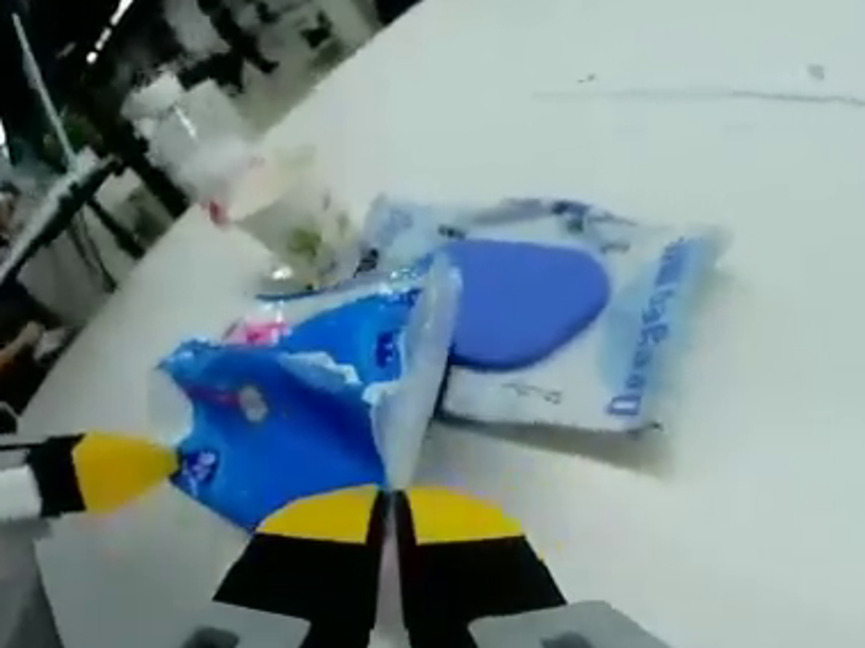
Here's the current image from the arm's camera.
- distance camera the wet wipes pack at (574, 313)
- About 20.2 cm
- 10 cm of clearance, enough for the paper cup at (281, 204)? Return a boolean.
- True
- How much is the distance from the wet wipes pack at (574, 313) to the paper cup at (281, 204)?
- About 17.9 cm
